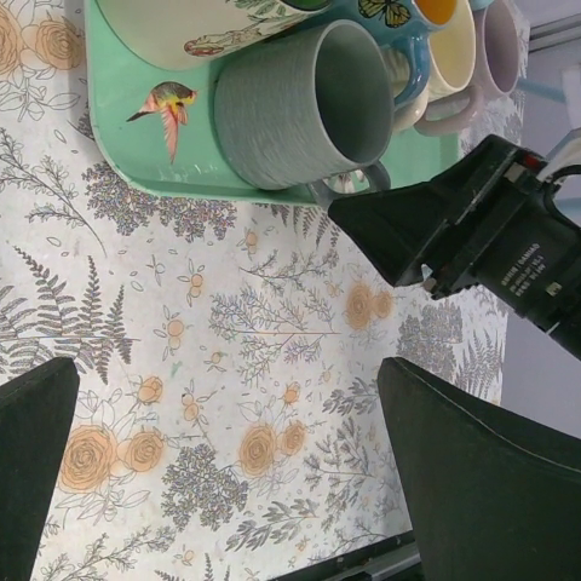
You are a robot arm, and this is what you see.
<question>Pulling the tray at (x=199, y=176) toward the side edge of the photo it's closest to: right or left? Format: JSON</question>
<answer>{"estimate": "left"}</answer>
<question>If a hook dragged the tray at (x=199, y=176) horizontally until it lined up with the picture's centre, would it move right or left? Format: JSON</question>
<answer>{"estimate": "right"}</answer>
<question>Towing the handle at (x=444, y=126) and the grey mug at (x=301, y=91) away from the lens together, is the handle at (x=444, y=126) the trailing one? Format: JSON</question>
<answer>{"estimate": "no"}</answer>
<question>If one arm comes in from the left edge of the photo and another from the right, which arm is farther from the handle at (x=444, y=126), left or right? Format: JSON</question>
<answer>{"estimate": "left"}</answer>
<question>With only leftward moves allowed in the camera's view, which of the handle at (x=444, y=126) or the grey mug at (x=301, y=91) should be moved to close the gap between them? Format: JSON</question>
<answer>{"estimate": "the handle"}</answer>
